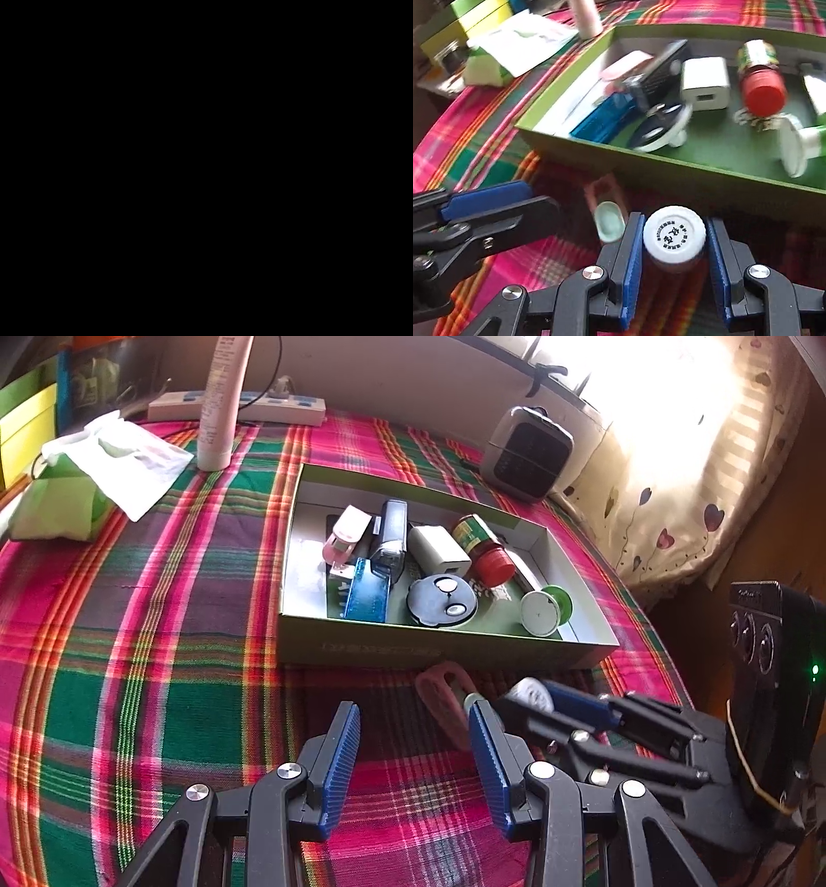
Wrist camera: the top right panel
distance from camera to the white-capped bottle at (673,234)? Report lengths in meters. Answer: 0.109 m
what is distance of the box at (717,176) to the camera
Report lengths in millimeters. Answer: 112 mm
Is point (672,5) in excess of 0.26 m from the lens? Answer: yes
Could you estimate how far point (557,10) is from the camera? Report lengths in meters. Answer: 0.503 m
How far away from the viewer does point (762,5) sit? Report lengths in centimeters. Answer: 27.1 cm
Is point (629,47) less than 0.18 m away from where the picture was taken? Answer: no
